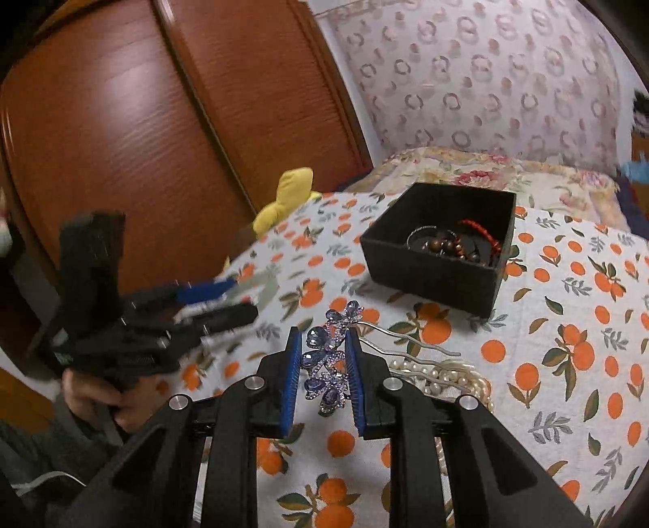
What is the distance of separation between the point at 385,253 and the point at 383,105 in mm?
2188

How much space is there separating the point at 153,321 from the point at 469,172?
128.1cm

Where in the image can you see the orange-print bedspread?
(568, 366)

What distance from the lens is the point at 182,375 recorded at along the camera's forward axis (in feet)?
0.827

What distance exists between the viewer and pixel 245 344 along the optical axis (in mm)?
261

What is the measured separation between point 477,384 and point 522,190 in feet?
3.314

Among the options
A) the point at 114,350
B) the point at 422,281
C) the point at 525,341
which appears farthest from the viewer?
the point at 422,281

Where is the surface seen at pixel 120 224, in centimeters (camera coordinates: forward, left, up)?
(16.4, 17.9, 4.4)

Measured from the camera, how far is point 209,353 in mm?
267

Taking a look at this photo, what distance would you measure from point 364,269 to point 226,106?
0.827 metres

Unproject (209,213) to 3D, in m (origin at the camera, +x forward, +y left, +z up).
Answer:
(0.808, 0.406, 0.216)

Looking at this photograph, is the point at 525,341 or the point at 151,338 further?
the point at 525,341

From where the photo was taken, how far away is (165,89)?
1.798ft

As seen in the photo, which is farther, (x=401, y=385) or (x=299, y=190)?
(x=299, y=190)

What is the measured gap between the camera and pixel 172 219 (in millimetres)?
708

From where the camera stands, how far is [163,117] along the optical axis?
0.584m

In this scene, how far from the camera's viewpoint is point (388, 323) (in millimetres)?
216

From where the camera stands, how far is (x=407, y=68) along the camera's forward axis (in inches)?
55.07
